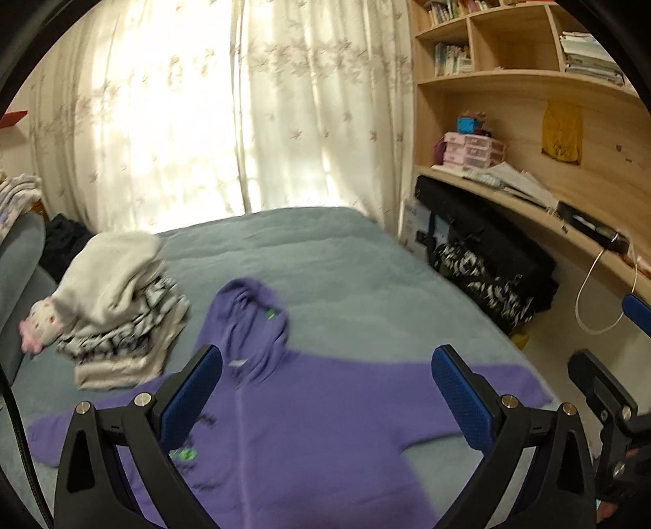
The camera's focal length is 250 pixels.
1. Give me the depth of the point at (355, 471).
~307mm
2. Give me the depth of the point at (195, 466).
~292mm
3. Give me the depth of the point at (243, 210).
~1243mm
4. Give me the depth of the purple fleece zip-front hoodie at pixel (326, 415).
~403mm
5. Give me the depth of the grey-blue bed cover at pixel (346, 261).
~865mm
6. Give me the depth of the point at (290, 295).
~709mm
